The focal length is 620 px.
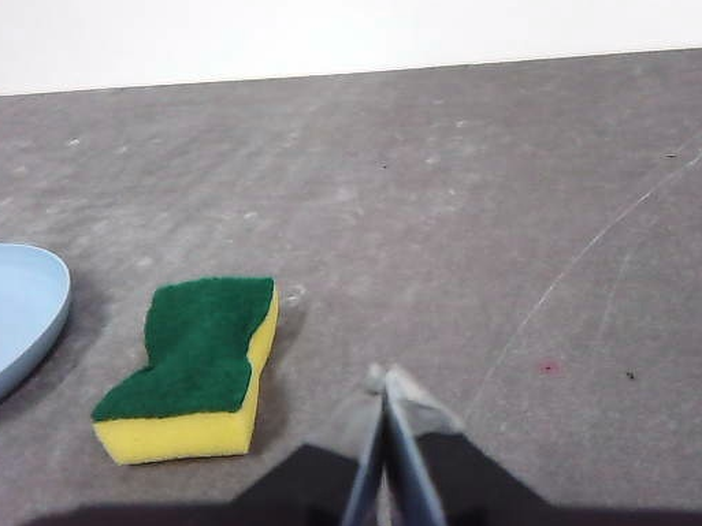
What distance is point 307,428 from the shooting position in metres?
0.291

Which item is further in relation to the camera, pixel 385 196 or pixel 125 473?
pixel 385 196

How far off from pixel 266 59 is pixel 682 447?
2.320 ft

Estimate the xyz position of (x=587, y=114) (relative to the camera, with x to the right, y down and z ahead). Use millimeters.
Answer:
(219, -139, 563)

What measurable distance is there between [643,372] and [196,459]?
8.36 inches

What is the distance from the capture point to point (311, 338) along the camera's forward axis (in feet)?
1.140

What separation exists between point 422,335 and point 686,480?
5.62 inches

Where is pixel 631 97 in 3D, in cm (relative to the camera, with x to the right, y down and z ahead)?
(26.9, -15.9, 58.1)

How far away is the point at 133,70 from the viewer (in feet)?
2.857

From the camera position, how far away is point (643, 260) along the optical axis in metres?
0.359

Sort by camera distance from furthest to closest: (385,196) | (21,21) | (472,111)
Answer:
(21,21) → (472,111) → (385,196)

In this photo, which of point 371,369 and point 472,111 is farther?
point 472,111

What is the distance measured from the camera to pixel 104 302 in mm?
412

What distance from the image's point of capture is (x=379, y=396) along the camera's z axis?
0.114 m

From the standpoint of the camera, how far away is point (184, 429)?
276mm

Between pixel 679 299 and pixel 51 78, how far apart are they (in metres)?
0.885

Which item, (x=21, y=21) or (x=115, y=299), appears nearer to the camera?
(x=115, y=299)

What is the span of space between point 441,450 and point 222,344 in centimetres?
22.2

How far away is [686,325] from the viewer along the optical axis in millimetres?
307

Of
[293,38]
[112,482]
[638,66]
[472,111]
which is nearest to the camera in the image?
[112,482]

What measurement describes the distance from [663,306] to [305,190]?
292 mm

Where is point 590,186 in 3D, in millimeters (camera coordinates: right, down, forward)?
(175, -56, 444)

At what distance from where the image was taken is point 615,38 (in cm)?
70.0
